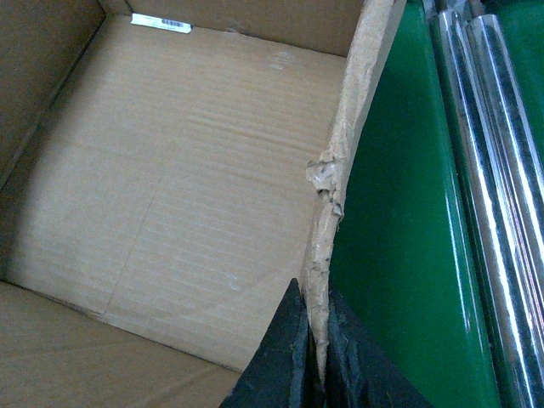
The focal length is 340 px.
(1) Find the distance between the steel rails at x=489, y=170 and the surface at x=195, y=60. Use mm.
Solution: 307 mm
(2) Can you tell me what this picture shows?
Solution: A dark gripper holds the edge of an open, empty-looking cardboard box, with a green surface and shiny metal bars to the right.
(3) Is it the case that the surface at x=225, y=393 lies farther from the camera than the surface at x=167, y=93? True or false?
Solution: false
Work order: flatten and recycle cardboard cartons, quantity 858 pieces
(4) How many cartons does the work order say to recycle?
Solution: 858 pieces
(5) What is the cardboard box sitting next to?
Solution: A green surface with shiny metal bars
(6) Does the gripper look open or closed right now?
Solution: Closed, on the cardboard edge
